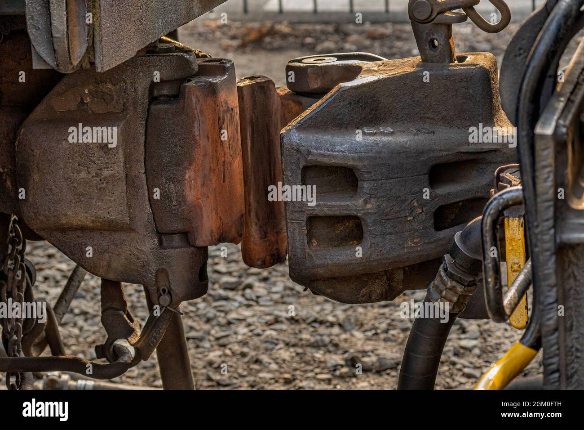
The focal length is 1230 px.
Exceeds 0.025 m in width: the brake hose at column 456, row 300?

Yes

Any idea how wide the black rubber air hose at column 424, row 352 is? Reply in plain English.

The black rubber air hose at column 424, row 352 measures 0.06 m across.

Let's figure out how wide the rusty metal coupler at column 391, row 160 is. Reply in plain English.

The width of the rusty metal coupler at column 391, row 160 is 0.31 m.

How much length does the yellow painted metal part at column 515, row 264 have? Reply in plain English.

The longest side of the yellow painted metal part at column 515, row 264 is approximately 0.15 m.

